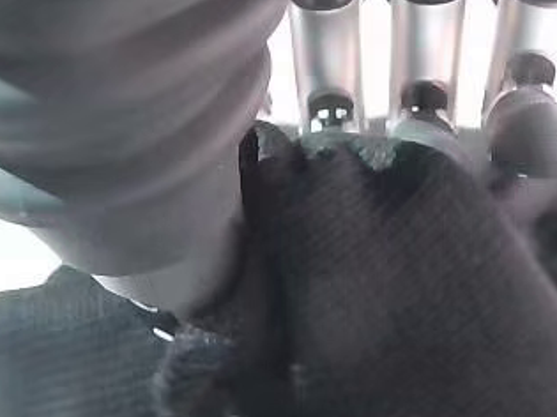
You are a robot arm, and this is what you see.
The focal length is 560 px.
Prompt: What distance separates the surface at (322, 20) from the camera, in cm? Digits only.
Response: 12.3

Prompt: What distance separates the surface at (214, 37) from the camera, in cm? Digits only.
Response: 6.6

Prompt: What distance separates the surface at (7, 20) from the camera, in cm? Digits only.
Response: 5.3

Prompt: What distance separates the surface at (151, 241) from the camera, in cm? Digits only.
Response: 8.2

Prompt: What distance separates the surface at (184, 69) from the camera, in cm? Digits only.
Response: 6.5

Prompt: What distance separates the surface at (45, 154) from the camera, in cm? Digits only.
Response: 6.7

